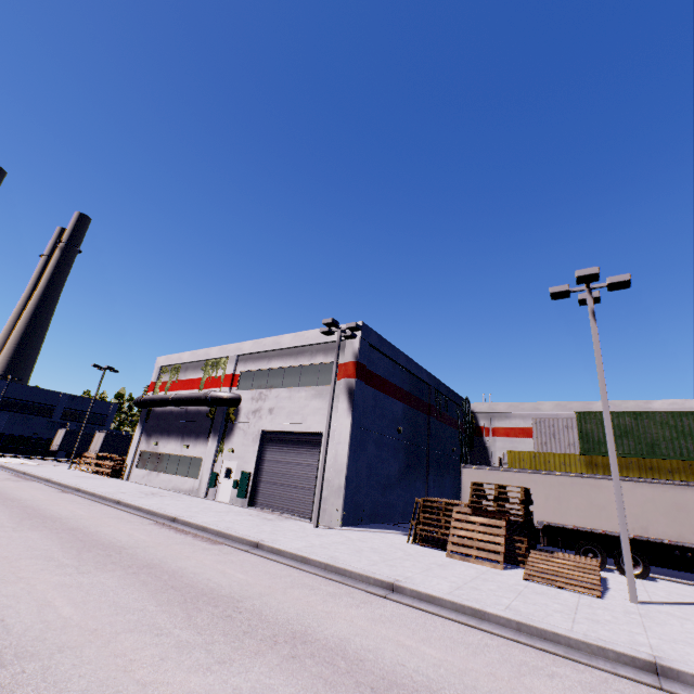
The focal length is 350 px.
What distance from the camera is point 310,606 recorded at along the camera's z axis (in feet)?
24.0

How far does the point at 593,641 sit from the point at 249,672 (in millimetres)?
6240

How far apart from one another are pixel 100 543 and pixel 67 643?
6323mm

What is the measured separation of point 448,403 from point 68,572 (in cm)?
2896

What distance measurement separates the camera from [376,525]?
61.6 feet

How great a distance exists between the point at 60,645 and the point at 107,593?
211 cm

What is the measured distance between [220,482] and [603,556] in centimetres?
2062

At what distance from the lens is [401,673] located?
204 inches

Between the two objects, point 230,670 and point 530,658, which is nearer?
point 230,670

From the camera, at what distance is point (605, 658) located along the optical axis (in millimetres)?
6285

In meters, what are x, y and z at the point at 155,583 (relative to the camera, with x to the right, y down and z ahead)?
(-4.19, 5.18, 7.59)

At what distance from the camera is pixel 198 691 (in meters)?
4.28

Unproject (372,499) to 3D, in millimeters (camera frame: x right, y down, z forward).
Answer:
(1450, 8671, 19750)

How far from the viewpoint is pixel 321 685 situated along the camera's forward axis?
4672mm

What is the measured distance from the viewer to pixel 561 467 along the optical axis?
2212 cm

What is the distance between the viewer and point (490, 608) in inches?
298

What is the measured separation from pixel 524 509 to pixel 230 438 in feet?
59.6

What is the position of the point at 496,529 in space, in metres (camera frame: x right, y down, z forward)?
(5.38, 6.59, 12.52)

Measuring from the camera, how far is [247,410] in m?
23.8

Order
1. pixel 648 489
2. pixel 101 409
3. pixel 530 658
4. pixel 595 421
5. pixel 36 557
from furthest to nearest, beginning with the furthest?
pixel 101 409 > pixel 595 421 > pixel 648 489 > pixel 36 557 > pixel 530 658

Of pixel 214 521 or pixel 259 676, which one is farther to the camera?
pixel 214 521

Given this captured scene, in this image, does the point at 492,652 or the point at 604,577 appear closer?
the point at 492,652

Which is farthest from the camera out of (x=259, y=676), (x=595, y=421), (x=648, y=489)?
(x=595, y=421)
